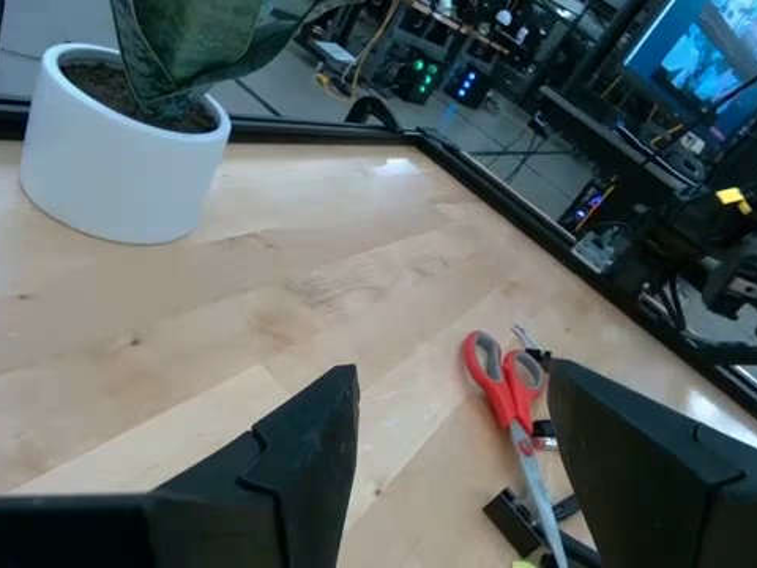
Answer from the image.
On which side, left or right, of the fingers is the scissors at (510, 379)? Right.
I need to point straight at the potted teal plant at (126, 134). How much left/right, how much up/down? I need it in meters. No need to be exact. Left: 0.15 metres and up: 0.04 metres.
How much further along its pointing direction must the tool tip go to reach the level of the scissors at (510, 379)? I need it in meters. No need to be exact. 0.23 metres.
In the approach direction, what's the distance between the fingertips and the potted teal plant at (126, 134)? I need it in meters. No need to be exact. 0.16 metres.
